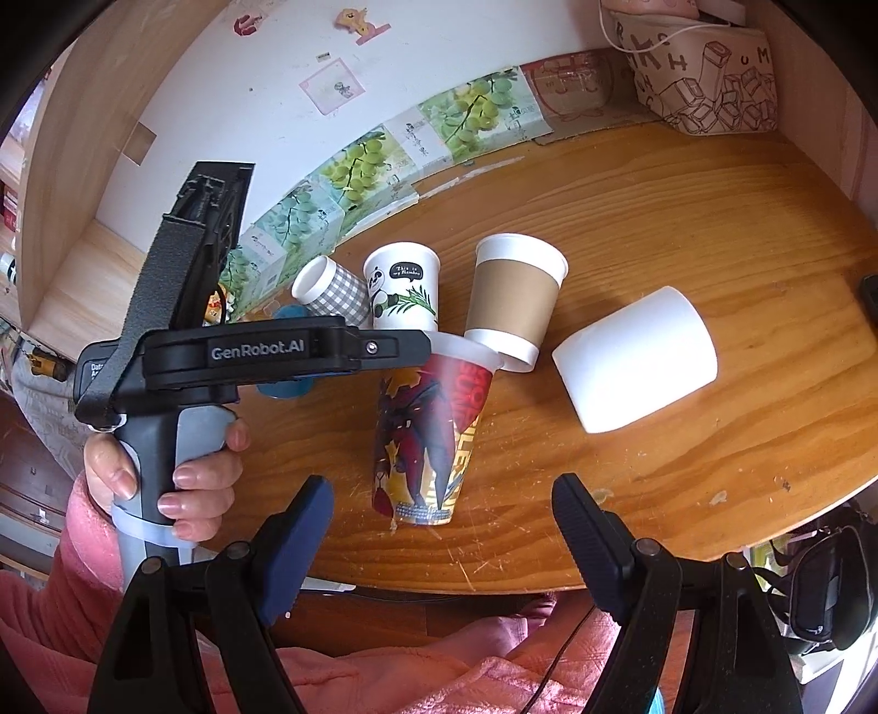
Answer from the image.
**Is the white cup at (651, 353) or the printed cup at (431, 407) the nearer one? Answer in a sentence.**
Between the white cup at (651, 353) and the printed cup at (431, 407), the one that comes first in depth is the white cup.

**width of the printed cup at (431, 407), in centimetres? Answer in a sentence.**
The real-world width of the printed cup at (431, 407) is close to 6.1cm.

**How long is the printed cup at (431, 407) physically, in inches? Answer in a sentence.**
The longest measurement of the printed cup at (431, 407) is around 4.6in.

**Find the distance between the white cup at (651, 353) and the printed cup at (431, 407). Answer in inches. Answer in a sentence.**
The 3D distance between the white cup at (651, 353) and the printed cup at (431, 407) comes to 5.0in.

